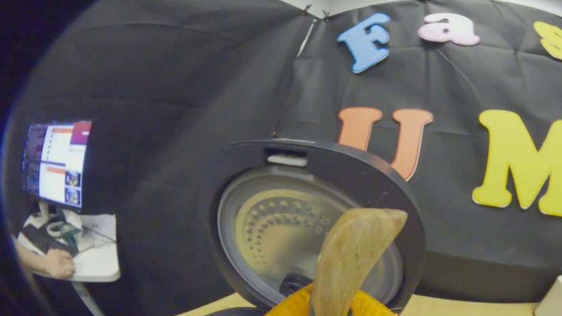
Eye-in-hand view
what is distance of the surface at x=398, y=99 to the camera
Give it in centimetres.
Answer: 70.6 cm
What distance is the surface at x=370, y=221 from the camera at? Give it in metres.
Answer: 0.087 m
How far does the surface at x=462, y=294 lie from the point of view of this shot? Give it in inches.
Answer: 15.1 in
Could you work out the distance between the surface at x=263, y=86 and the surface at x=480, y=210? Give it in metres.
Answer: 0.979 m
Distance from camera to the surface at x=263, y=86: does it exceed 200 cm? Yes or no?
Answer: no
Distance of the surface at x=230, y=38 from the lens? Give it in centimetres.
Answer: 88.8 cm
